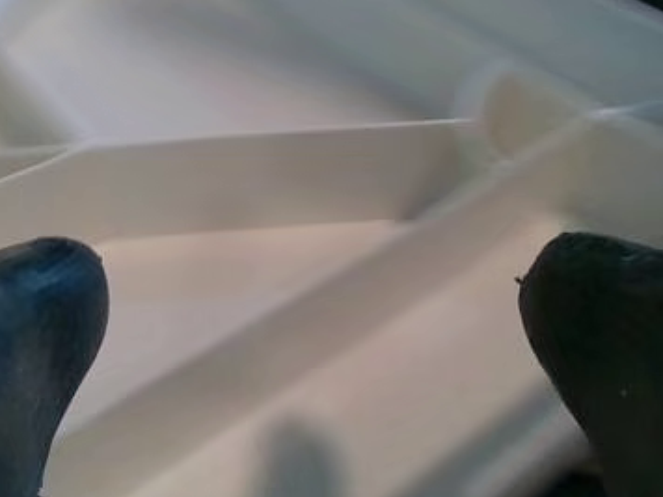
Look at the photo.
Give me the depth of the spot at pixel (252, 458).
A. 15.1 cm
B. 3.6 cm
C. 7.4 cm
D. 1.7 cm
A.
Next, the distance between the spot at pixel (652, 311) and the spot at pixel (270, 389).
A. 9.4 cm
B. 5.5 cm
A.
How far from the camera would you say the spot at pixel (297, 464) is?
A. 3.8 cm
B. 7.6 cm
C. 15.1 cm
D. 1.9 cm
C.
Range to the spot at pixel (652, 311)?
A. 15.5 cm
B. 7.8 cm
B.
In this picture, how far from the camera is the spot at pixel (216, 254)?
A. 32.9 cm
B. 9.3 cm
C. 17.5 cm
C.
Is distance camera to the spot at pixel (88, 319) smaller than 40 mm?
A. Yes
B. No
B.
